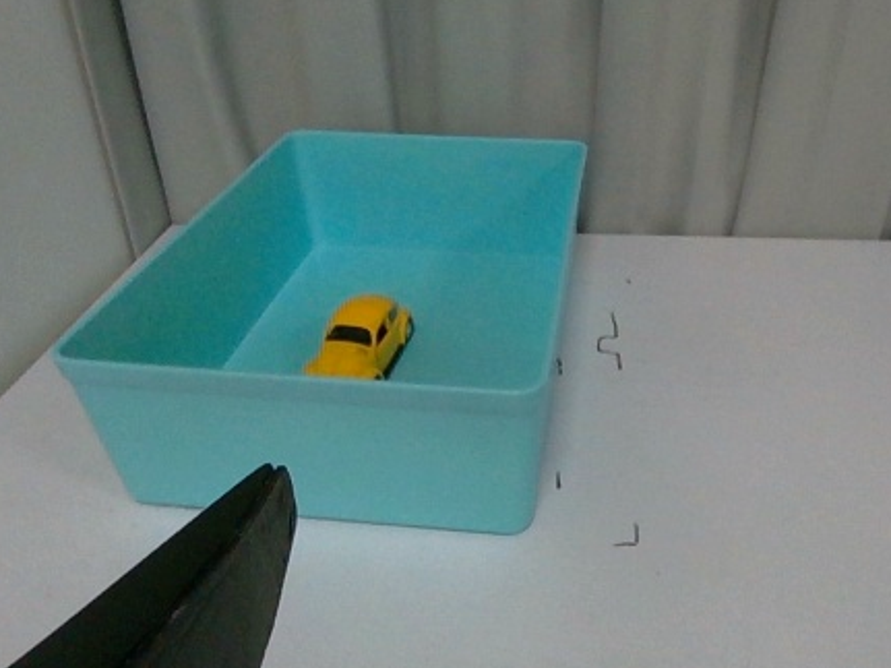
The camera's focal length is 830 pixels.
<question>How far apart are the jaw tips and the bin at [497, 449] (cm)?</question>
<answer>Roughly 28.1 cm</answer>
